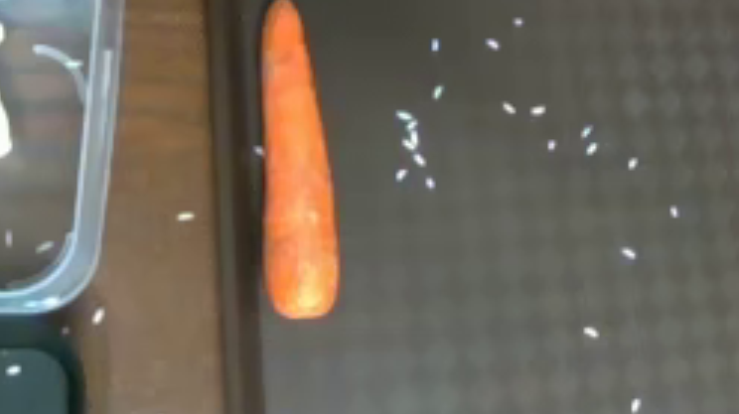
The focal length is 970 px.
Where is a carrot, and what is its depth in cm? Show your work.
Location: (299, 209)
Edges: (297, 10), (303, 316)
Span in the image = sqrt((303 - 297)^2 + (316 - 10)^2) = 306 px
Real span ≈ 13.0 cm
Depth = focal length * real span / span in the image = 970 * 13.0 / 306 = 41.2 cm
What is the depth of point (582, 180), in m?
0.439
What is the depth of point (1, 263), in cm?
36.9
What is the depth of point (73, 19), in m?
0.387
